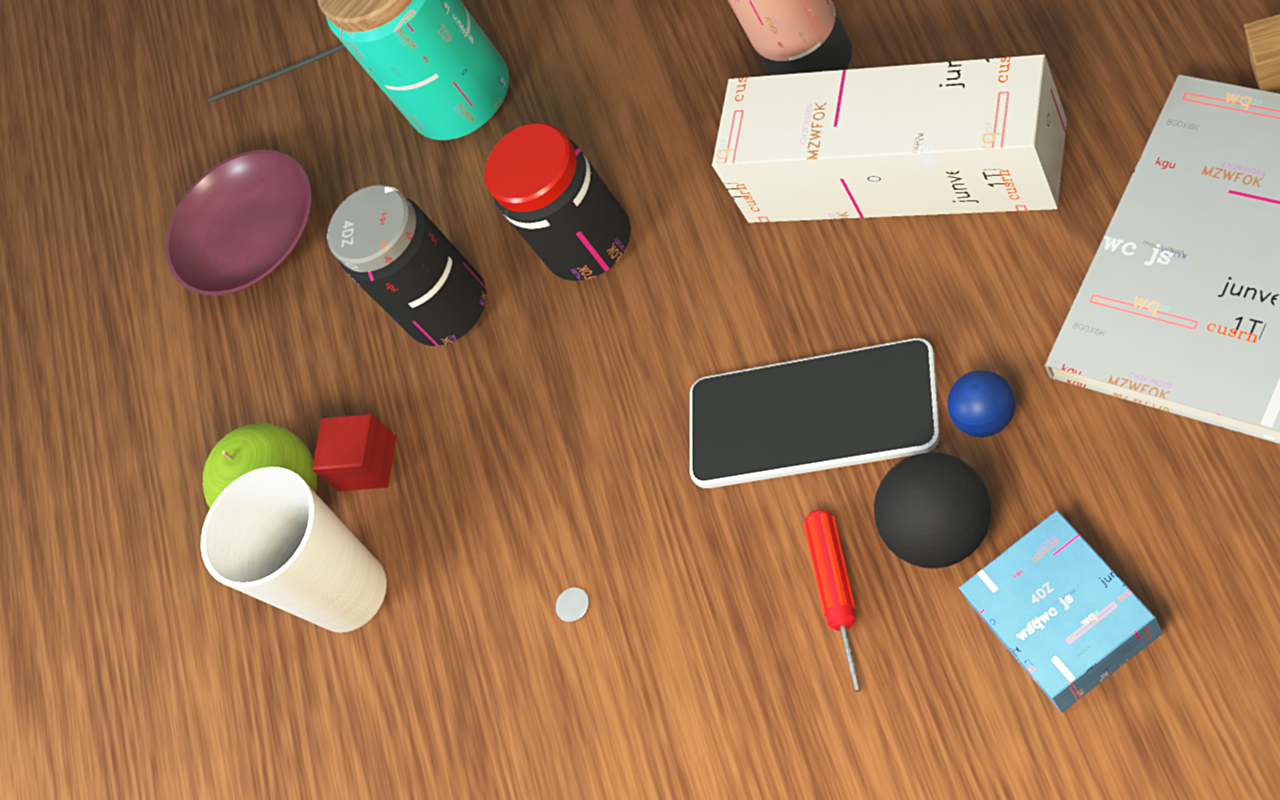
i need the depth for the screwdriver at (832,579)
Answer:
Approximately 1.12m
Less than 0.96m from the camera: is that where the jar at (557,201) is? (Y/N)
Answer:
N
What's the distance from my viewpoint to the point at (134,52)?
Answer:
Approximately 1.59m
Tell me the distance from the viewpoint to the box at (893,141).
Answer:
Approximately 1.17m
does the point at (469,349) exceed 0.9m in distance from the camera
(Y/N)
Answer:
Y
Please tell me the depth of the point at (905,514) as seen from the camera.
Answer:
Approximately 1.07m
